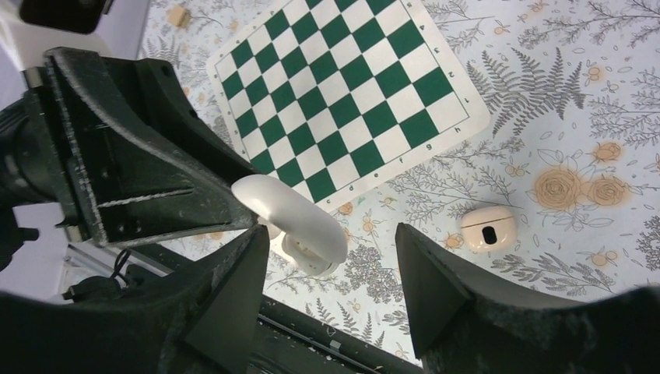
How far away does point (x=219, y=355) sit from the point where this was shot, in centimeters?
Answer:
~8.6 cm.
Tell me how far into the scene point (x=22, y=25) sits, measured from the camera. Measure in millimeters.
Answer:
~164 mm.
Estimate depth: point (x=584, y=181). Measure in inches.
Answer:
~13.2 in.
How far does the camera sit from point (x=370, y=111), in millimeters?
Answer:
~438 mm.
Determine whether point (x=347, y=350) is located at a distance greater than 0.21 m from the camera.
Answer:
Yes.
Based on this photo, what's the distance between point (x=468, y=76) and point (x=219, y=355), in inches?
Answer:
~15.7 in.
